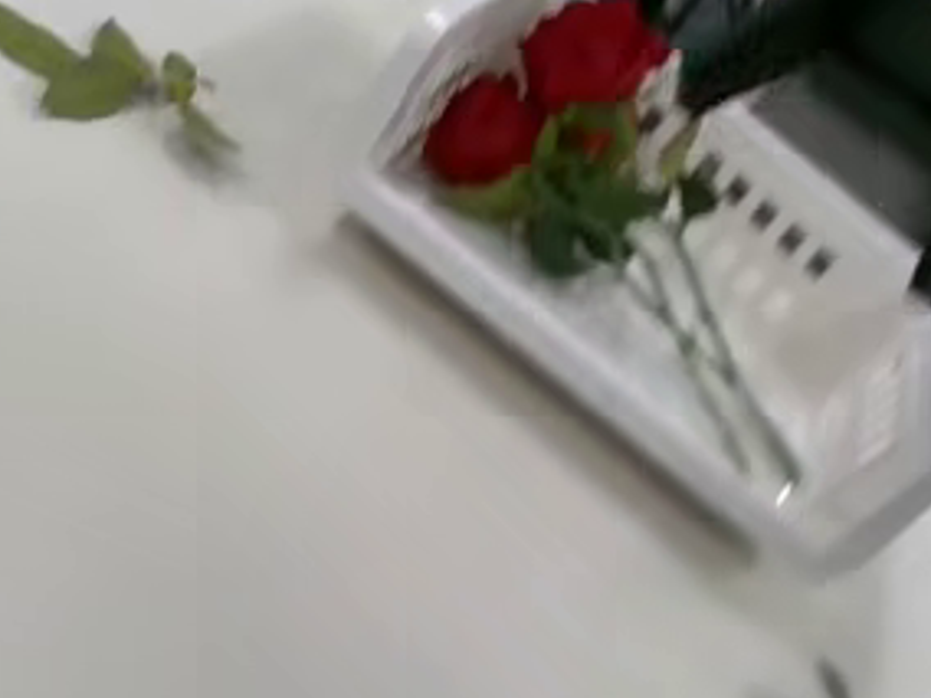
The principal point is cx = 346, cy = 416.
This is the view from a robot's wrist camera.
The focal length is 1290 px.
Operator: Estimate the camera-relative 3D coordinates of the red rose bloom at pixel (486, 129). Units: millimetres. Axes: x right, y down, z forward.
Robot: (83, -171, 762)
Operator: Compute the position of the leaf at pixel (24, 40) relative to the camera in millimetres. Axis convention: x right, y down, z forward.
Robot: (-167, -195, 664)
